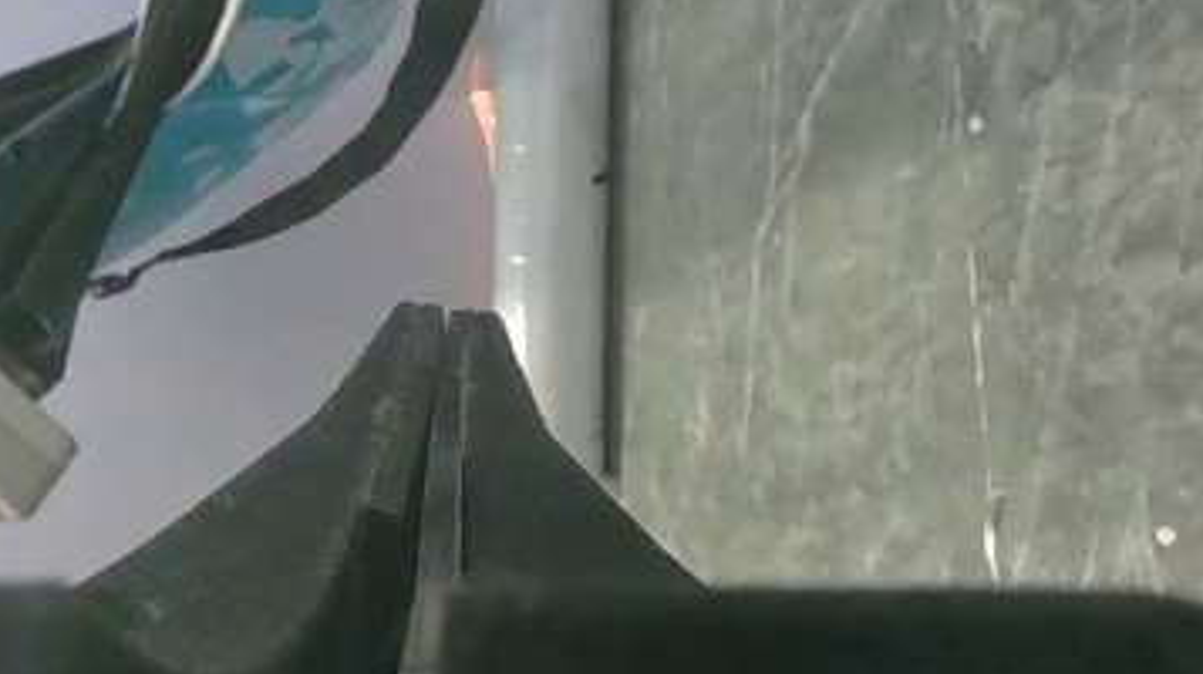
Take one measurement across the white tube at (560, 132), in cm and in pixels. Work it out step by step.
Actual size ≈ 6.9 cm
Edge pixels: (492, 132), (610, 133)
Apparent size = √((610 - 492)² + (133 - 132)²) = 118 px
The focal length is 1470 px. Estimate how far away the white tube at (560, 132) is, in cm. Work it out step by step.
Distance = focal length × actual size / apparent size = 1470 × 6.9 / 118 = 86.0 cm
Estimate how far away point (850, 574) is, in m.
0.579
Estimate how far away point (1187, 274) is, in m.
0.394
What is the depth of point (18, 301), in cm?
40.6
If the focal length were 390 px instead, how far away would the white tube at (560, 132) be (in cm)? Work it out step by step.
Distance = focal length × actual size / apparent size = 390 × 6.9 / 118 = 22.8 cm
